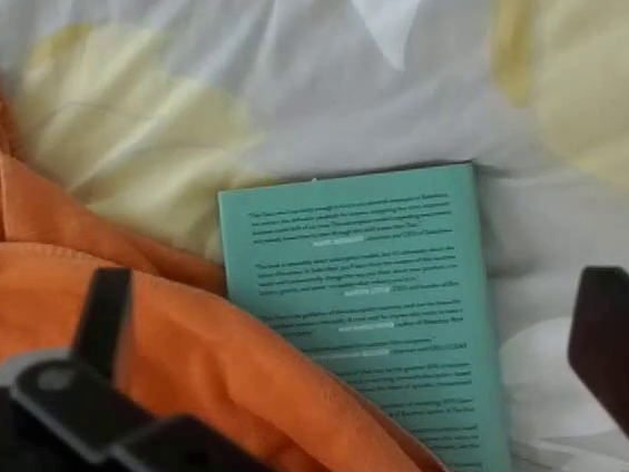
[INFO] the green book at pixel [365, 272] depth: 52.3 centimetres.
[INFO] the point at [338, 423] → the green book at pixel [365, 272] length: 9.8 centimetres.
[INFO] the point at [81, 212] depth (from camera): 52.6 centimetres.
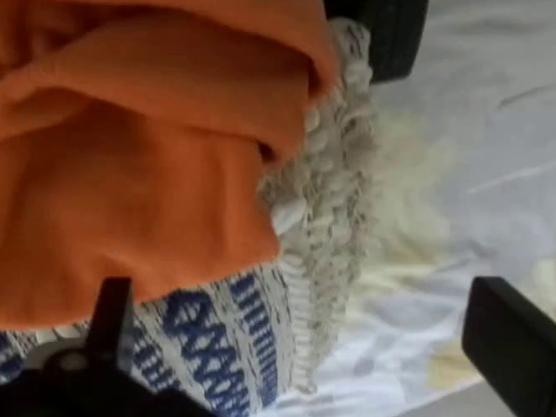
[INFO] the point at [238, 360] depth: 41.7 centimetres.
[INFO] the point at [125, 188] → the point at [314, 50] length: 10.9 centimetres.
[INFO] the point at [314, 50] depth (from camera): 29.7 centimetres.
